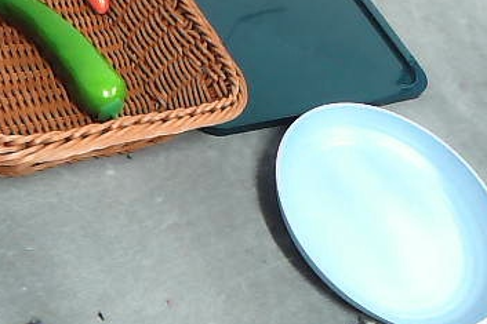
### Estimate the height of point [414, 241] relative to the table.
Its height is 0.000 m.

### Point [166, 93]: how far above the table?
Its height is 0.019 m.

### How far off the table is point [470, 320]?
Its height is 0.015 m.

